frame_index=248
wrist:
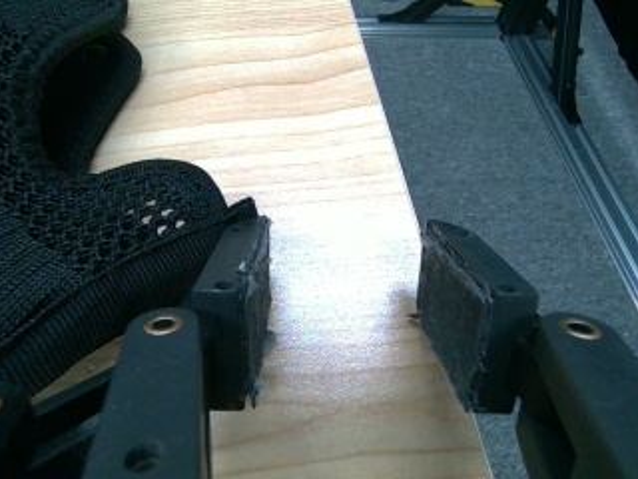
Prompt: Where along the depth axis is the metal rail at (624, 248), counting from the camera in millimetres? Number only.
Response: 810

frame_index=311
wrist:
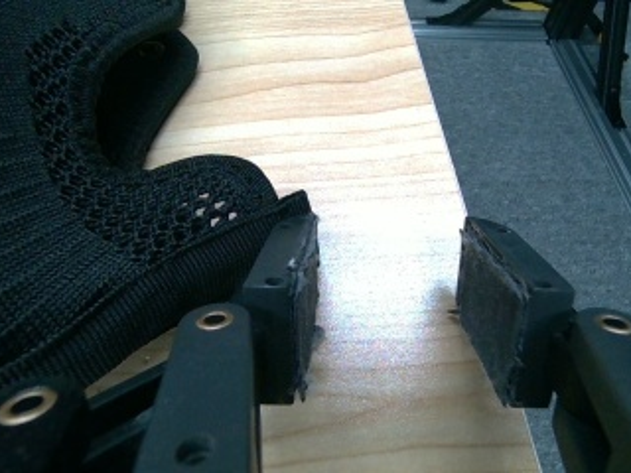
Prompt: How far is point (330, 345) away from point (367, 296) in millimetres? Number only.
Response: 17

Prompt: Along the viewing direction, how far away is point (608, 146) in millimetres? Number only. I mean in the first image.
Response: 929

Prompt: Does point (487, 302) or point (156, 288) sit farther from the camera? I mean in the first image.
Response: point (156, 288)

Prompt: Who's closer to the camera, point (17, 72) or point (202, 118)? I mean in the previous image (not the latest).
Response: point (17, 72)

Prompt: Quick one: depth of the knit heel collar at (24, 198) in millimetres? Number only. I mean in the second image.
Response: 106

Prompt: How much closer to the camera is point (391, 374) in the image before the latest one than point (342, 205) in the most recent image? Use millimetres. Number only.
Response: 21

